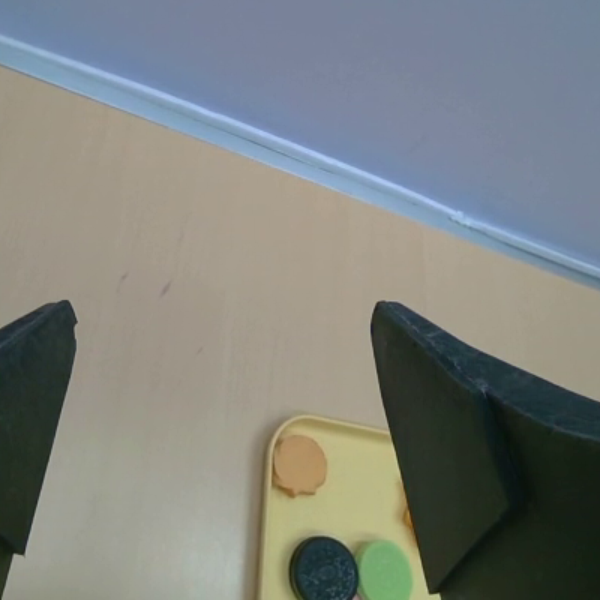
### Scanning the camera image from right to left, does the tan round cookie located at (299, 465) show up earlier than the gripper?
yes

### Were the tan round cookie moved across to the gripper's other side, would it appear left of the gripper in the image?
yes

